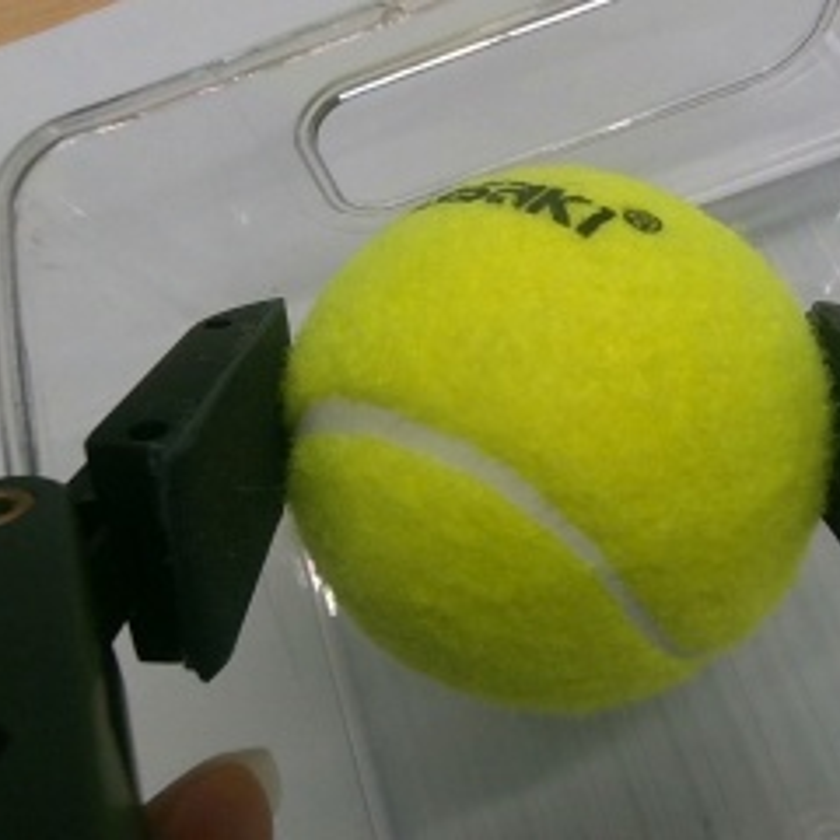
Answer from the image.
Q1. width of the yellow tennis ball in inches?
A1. 2.6

